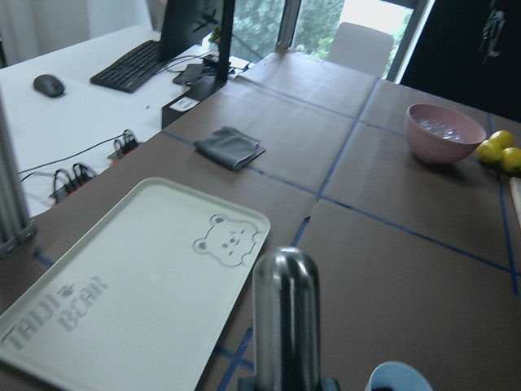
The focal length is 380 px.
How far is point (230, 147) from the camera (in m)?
0.758
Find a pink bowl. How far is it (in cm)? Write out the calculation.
Position in the image: (466, 129)
Endpoints: (405, 130), (482, 141)
Apparent size = √((482 - 405)² + (141 - 130)²) = 78 px
Actual size ≈ 16.0 cm
Distance from the camera = focal length · actual size / apparent size = 380 · 16.0 / 78 = 77.9 cm
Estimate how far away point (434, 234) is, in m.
0.689
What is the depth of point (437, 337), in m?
0.534
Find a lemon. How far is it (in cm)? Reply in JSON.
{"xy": [503, 138], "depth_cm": 88.1}
